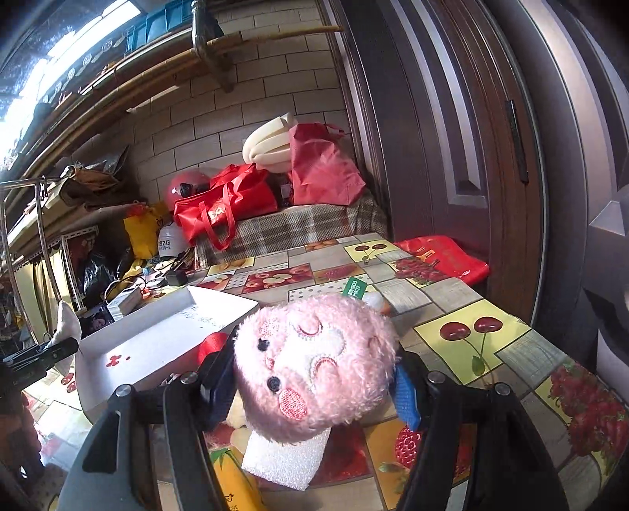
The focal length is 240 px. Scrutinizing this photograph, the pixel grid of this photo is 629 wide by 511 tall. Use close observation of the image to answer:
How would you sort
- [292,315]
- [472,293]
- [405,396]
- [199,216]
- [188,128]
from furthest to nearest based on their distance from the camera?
[188,128] → [199,216] → [472,293] → [292,315] → [405,396]

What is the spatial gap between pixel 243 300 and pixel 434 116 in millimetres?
813

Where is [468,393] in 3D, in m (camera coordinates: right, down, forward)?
(0.054, 0.044, 0.063)

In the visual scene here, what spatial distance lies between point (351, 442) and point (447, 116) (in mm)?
836

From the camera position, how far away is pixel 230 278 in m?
0.630

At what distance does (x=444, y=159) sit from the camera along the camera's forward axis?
0.664 meters

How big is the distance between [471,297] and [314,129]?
821 mm

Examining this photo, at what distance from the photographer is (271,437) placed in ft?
0.248

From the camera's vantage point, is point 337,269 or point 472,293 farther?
point 337,269

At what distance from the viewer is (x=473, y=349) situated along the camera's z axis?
0.213 meters

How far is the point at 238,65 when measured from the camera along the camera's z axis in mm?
928

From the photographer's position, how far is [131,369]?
271mm

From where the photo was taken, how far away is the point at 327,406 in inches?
2.91

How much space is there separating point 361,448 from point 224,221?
2.708 feet

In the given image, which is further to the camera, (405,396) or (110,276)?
(110,276)

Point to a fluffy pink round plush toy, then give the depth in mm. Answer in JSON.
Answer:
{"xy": [315, 358], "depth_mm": 83}

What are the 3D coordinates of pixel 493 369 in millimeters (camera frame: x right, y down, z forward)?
(180, 101, 175)

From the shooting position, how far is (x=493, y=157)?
0.315 meters
